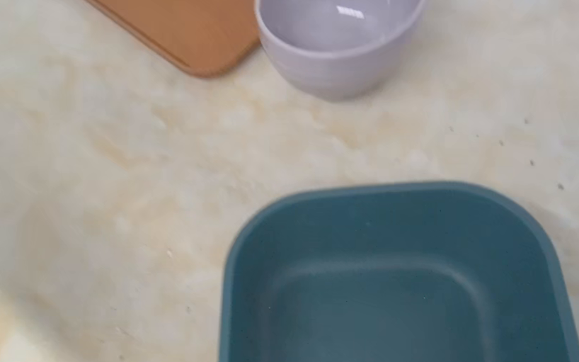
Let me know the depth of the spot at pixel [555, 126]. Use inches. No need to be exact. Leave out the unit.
15
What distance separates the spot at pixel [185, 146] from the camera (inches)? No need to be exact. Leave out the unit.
15
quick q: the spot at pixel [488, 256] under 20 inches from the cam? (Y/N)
Y
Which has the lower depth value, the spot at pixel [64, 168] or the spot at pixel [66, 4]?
spot at pixel [64, 168]
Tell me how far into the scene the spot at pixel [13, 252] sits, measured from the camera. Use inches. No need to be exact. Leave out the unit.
14
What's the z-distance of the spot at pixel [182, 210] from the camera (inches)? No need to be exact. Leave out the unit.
14
